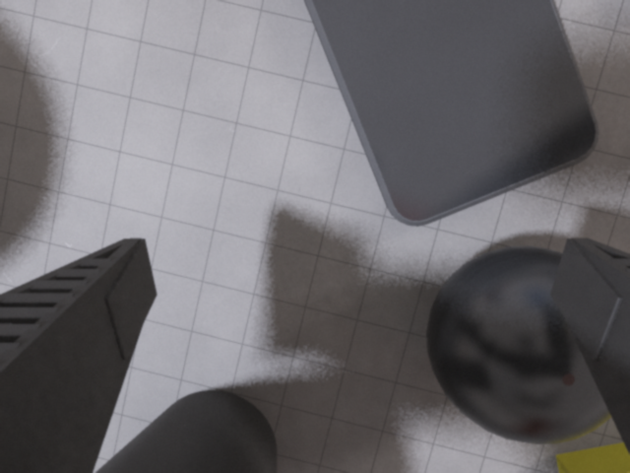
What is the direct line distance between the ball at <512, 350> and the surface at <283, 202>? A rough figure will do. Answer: 4 in
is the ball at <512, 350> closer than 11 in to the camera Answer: yes
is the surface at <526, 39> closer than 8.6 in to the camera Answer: yes
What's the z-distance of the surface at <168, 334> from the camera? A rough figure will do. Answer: 7 in
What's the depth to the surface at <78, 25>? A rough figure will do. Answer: 7 in
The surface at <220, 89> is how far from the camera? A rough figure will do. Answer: 7 in
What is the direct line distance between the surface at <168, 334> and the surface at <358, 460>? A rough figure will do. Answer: 3 in
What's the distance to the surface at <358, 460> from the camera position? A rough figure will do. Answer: 7 in
